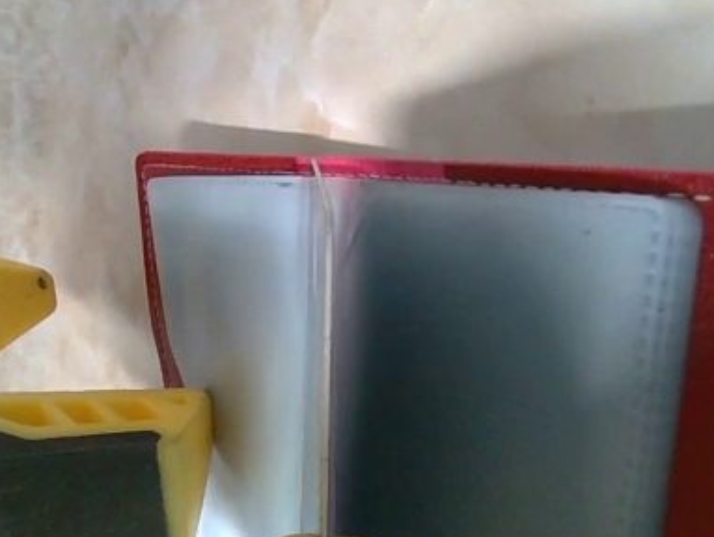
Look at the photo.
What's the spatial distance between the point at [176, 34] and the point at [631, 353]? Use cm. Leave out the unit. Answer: 15.5
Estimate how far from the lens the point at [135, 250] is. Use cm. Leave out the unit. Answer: 22.1
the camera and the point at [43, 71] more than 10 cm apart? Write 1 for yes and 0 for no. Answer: 1
